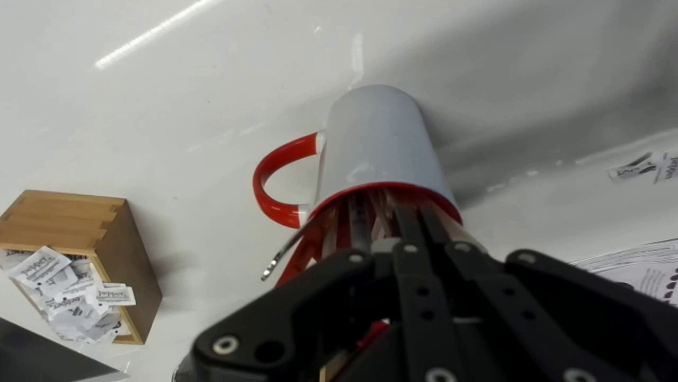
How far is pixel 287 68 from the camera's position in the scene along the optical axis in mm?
263

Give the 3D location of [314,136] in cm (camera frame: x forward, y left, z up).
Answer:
(28.5, 2.0, 4.1)

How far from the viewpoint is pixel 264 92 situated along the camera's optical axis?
0.906 feet

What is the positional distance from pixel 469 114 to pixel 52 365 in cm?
77.8

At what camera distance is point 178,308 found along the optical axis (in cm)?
50.3

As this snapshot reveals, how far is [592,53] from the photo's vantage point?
0.828ft

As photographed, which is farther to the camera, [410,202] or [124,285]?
[124,285]

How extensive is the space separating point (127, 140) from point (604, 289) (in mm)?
323

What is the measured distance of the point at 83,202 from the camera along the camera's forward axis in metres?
0.35

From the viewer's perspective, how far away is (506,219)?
369mm

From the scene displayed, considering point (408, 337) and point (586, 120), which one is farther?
point (586, 120)

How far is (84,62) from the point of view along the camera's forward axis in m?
0.26

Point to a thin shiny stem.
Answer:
(280,254)

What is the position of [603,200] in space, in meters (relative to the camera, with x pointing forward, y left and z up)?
(0.348, -0.234, -0.007)

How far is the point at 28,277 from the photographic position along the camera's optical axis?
31.6cm

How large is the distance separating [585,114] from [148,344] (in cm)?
62.2

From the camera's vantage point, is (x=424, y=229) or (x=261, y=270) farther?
(x=261, y=270)

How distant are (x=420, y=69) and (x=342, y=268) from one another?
189 millimetres
